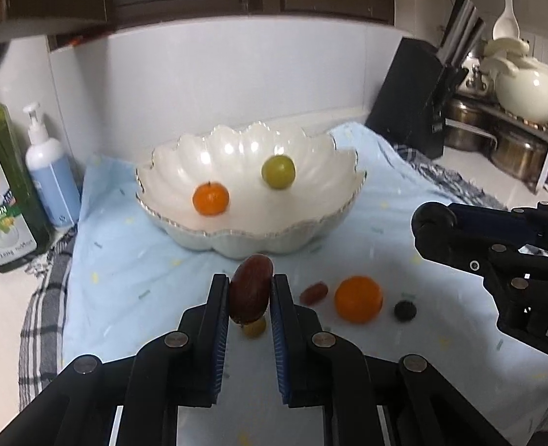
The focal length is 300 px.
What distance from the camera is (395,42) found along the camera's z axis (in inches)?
22.61

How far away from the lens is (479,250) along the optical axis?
10.7 centimetres

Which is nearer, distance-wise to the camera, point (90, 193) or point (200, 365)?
point (200, 365)

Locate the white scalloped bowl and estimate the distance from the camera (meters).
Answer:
(248, 236), 0.257 meters

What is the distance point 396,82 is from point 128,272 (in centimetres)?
54.9

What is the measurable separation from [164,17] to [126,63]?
0.423 ft

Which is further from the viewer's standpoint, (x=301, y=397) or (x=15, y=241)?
(x=15, y=241)

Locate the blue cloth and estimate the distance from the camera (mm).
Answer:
[135, 264], 310 mm

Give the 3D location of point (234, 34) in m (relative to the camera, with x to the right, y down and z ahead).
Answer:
(-0.057, -0.293, 0.400)

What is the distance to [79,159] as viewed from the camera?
0.377 metres

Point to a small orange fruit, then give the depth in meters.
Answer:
[210,198], 0.361 meters

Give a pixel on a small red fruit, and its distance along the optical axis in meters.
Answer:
(313, 293), 0.277 meters

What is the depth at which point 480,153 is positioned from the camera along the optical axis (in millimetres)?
587

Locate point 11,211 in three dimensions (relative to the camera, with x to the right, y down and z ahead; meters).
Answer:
(-0.314, -0.008, 0.258)

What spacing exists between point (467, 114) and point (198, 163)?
57.9cm

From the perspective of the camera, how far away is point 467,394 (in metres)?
0.186

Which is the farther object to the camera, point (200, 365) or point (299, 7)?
point (299, 7)

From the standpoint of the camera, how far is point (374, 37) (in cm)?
53.7

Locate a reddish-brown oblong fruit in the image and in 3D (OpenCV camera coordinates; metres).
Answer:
(249, 294), at (-0.009, 0.028, 0.114)

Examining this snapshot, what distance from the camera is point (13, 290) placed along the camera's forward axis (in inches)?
10.31

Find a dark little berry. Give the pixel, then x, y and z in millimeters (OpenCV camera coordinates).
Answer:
[405,309], at (124, 82, 255)

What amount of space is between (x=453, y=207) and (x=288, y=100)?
0.438 meters

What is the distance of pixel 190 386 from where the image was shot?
0.205 feet
